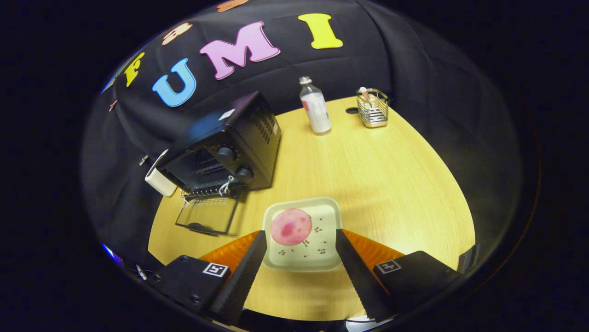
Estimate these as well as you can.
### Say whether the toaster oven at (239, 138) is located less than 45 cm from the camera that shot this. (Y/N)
Y

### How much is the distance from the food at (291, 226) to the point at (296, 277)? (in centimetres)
11.0 cm

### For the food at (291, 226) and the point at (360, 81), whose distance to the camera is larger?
The point at (360, 81)

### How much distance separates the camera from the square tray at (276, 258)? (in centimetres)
22.6 cm

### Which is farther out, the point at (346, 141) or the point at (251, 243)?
The point at (346, 141)

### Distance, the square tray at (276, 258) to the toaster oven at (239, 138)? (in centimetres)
25.3 cm

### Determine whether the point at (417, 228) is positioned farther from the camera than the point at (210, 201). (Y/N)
N

